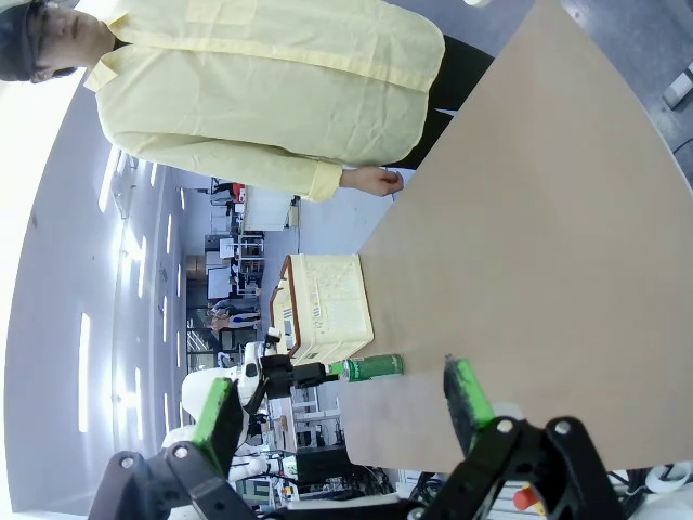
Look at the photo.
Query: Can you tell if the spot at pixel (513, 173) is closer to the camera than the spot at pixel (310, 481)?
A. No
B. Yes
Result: B
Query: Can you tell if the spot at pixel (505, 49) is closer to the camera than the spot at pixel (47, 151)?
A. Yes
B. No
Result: A
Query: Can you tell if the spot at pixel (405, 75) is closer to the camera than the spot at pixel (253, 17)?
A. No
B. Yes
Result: A
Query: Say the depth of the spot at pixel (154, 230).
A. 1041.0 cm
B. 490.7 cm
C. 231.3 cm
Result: B
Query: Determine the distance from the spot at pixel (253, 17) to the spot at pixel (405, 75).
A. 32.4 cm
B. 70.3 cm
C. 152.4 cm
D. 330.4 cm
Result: A
